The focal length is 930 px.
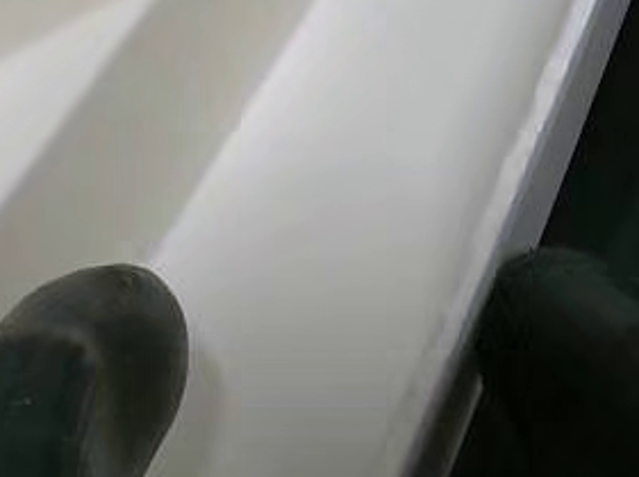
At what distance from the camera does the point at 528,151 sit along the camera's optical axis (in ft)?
0.355

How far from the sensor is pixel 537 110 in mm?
113

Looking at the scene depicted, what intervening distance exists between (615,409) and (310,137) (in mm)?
89

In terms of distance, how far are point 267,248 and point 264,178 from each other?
0.014m

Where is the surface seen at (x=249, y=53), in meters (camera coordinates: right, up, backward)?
(-0.012, 0.031, -0.155)

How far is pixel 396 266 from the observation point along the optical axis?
13.5cm

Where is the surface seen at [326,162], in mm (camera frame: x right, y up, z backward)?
(1, 12, -149)

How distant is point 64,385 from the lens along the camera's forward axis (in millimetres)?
67

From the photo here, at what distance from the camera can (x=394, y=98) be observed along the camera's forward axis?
15.3cm

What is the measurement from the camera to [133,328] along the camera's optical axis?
3.28 inches

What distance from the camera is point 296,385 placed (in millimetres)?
123

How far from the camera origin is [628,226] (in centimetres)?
12.7

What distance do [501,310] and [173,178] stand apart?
0.069 m

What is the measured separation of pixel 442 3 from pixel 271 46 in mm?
31

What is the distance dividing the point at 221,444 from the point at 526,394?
0.046m

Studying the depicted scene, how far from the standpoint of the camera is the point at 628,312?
7.9 cm

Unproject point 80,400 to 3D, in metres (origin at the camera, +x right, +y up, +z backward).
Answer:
(-0.018, -0.012, -0.067)
